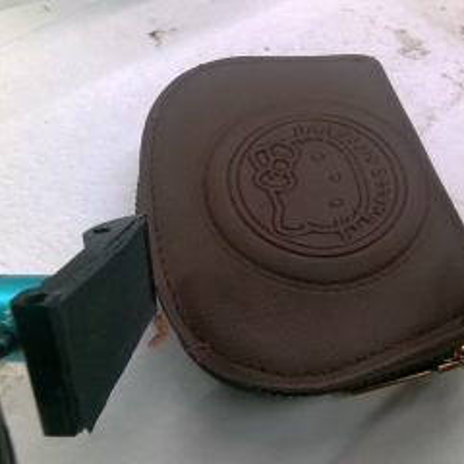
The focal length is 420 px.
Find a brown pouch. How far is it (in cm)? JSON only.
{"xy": [321, 275], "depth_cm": 10.4}
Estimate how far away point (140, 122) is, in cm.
16.4
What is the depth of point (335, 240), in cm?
10.8
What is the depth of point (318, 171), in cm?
11.9
